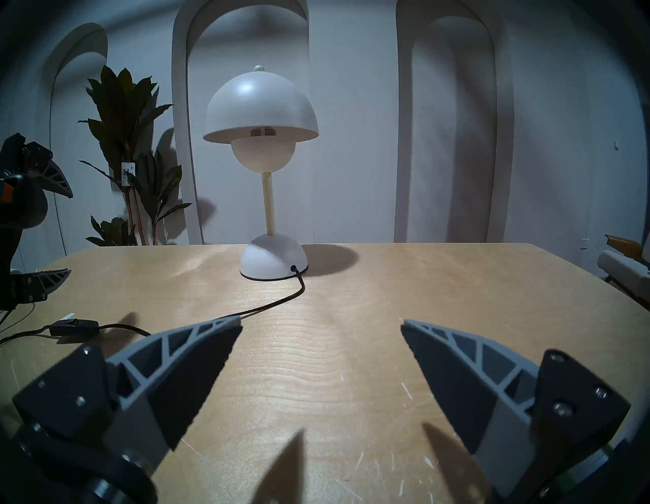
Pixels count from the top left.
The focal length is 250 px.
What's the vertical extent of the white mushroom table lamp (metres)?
0.285 m

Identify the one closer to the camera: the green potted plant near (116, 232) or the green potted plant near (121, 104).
The green potted plant near (121, 104)

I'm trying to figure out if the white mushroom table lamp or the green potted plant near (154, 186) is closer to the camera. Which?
The white mushroom table lamp

